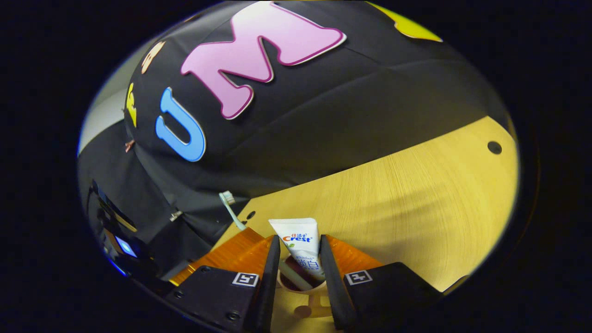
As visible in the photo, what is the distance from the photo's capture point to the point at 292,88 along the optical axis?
0.265m

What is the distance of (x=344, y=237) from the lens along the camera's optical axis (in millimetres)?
245

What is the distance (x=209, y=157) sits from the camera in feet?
1.642

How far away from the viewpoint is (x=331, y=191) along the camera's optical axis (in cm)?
39.6

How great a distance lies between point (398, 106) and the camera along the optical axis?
0.753 ft

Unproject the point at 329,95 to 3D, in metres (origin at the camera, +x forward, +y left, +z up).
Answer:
(0.260, -0.065, 0.173)

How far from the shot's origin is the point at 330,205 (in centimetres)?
35.0

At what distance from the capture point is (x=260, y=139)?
1.284 ft

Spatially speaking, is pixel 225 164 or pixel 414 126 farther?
pixel 225 164

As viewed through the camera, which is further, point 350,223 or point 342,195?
point 342,195

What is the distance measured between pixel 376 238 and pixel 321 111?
30.0 centimetres

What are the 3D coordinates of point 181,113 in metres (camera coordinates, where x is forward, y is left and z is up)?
(0.352, 0.391, 0.220)

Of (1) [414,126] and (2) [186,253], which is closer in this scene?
(1) [414,126]

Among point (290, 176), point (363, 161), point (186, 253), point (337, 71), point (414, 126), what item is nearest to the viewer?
point (337, 71)

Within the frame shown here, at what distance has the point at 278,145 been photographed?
399 mm

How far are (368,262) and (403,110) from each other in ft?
1.053

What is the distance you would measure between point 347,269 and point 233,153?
1.565ft

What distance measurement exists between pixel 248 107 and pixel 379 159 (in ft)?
1.225

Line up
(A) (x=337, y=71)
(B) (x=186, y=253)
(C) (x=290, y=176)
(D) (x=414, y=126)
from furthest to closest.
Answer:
(B) (x=186, y=253)
(C) (x=290, y=176)
(D) (x=414, y=126)
(A) (x=337, y=71)

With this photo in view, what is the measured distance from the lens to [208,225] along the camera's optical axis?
0.809m

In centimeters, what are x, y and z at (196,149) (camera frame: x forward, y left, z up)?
(47.0, 38.4, 9.2)

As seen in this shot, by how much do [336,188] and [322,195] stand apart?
47 millimetres

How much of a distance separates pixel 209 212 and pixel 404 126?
106.0 centimetres
